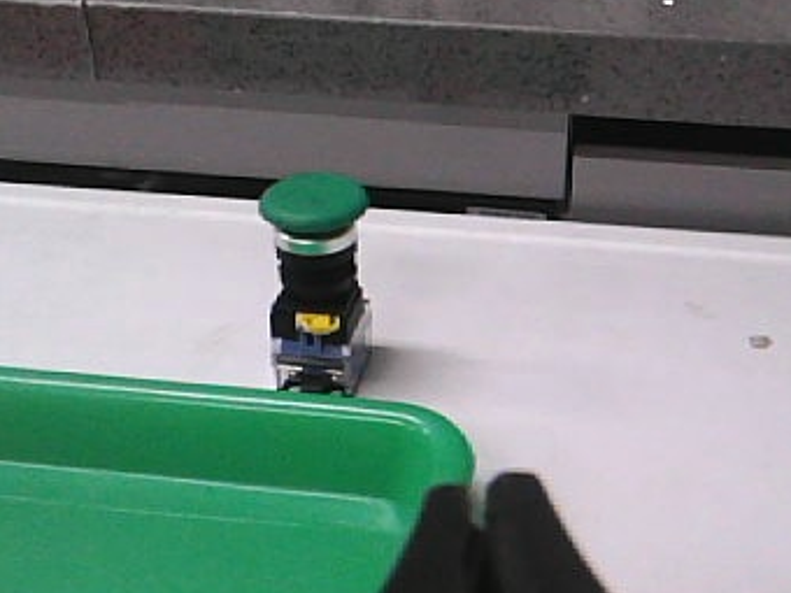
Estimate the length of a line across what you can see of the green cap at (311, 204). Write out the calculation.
Actual span ≈ 3.6 cm
Edges: (261, 204), (366, 204)
Span in pixels = 366 - 261 = 105 px
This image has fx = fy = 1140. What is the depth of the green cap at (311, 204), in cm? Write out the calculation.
Depth = focal length × actual span / span in pixels = 1140 × 3.6 / 105 = 39.1 cm
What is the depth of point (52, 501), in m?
0.375
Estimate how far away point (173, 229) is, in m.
0.542
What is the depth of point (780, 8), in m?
0.532
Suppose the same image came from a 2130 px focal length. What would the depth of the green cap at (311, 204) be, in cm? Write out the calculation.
Depth = focal length × actual span / span in pixels = 2130 × 3.6 / 105 = 73.0 cm
